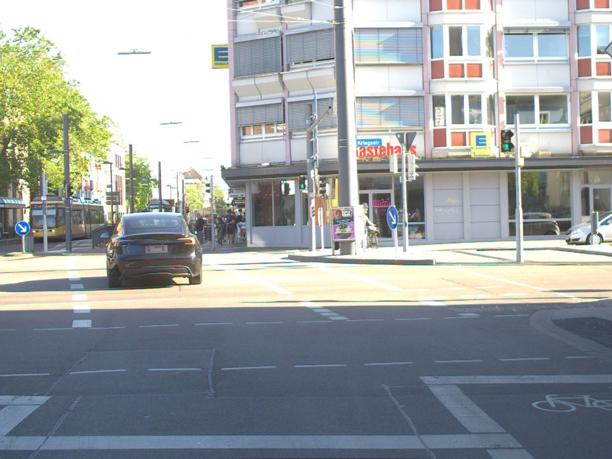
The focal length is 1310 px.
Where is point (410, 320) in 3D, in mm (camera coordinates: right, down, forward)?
(1403, 1212, 17624)

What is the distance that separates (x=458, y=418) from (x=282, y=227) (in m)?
52.1

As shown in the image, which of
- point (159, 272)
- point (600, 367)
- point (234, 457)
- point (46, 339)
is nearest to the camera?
point (234, 457)

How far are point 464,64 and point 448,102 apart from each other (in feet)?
6.16

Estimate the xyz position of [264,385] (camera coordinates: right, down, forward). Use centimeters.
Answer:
(-35, 132, 1116)

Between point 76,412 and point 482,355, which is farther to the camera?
point 482,355

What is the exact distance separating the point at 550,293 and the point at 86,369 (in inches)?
454

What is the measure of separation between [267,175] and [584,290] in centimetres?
3875

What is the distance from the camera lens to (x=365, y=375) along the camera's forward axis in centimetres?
1163

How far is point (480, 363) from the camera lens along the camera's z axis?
496 inches

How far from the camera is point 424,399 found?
1034 cm

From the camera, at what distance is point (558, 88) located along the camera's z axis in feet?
192

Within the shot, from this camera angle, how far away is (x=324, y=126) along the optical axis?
2121 inches

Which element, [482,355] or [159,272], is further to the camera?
[159,272]

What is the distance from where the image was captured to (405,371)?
11992 mm

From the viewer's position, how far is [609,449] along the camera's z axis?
26.7 feet

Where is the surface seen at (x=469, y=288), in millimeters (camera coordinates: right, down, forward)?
(2926, 1051, 23390)

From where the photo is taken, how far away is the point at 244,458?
779 centimetres

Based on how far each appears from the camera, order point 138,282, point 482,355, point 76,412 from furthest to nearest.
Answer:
point 138,282
point 482,355
point 76,412

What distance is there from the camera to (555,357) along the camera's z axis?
13.1 metres

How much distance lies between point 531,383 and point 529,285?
1278 cm

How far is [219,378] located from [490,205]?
47.8 meters
